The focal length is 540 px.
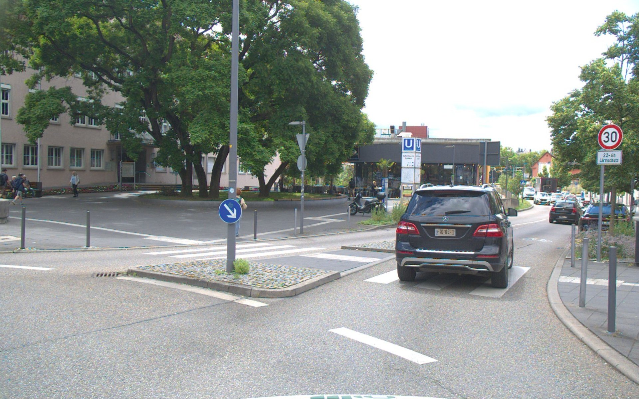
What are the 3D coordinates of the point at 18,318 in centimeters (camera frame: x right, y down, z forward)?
(-368, 140, 645)

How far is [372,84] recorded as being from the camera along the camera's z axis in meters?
32.8

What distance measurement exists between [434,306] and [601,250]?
8.01 meters

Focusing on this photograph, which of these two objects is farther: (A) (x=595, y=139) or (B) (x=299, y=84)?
(B) (x=299, y=84)

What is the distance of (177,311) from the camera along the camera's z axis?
7009 mm

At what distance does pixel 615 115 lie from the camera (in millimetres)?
14828

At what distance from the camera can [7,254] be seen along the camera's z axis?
12886 mm

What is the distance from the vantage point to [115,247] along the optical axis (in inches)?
577

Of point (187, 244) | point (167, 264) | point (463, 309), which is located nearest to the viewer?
point (463, 309)

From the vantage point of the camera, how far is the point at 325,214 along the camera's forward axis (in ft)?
93.0

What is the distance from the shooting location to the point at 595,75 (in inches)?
571

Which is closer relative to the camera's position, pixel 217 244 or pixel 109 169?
pixel 217 244

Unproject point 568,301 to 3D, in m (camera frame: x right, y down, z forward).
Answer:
(3.65, 1.51, 8.05)

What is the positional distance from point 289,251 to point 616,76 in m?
9.95

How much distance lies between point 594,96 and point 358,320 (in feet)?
37.5

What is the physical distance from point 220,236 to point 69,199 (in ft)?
63.6

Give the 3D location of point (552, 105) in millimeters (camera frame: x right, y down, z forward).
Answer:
(7077, -2679, 16720)

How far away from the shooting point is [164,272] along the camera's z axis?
9570 millimetres

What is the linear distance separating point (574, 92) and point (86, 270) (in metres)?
14.0

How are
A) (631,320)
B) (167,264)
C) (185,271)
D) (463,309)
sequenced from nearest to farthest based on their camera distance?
(631,320)
(463,309)
(185,271)
(167,264)

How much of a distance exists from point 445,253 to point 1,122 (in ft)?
120

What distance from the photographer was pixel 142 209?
26.5m

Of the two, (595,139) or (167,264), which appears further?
(595,139)
